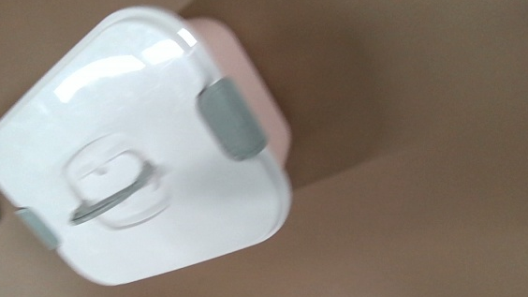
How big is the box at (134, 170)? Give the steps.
Actual size: about 33.6 cm
Edge pixels: (45, 244), (256, 71)
Apparent size = sqrt((256 - 45)^2 + (244 - 71)^2) = 273 px
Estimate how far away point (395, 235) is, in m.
0.479
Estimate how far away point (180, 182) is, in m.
0.342
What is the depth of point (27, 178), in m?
0.407
